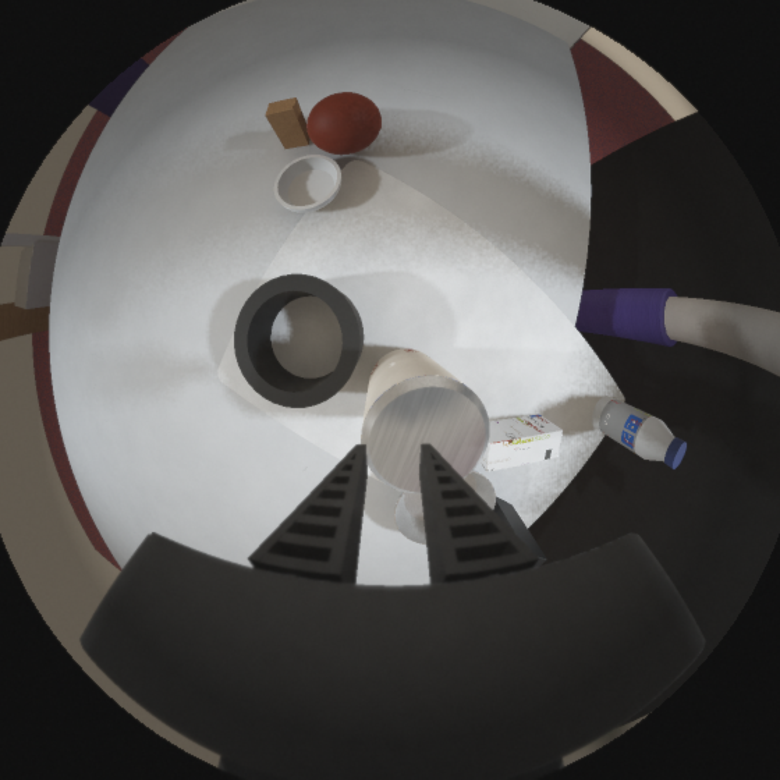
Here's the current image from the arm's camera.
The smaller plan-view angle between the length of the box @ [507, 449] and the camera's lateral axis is 4°.
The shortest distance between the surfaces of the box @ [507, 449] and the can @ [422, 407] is 5cm.
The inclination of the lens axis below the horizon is 74°.
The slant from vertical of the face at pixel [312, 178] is 90°.
